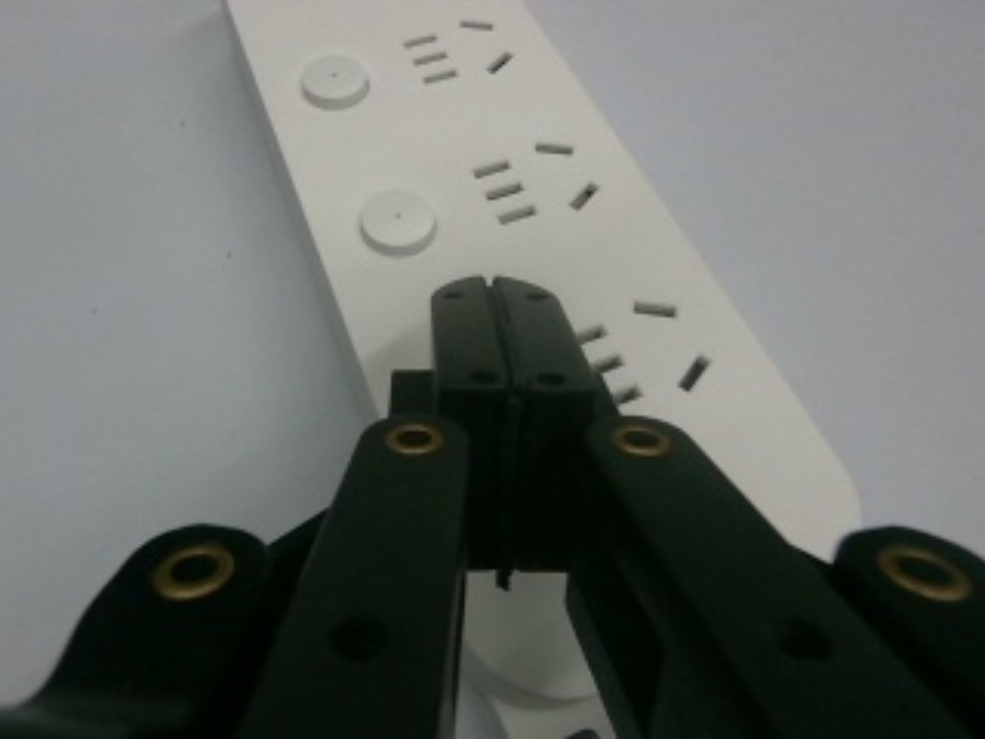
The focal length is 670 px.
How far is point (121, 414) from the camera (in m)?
0.15
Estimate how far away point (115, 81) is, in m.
0.19
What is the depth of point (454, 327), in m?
0.09
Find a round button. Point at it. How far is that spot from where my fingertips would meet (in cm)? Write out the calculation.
Where the fingertips would meet: pixel (473, 340), depth ~ 10.8 cm
Round button: pixel (337, 84), depth ~ 14.4 cm
Forward = object depth - fingertip depth = 14.4 - 10.8 = 3.6 cm
Right of the fingertips ~ -2.8 cm
Down from the fingertips ~ -5.7 cm
Straight-line distance = sqrt(forward**2 + right**2 + down**2) = sqrt(3.6**2 + (-2.8)**2 + (-5.7)**2) = 7.3 cm
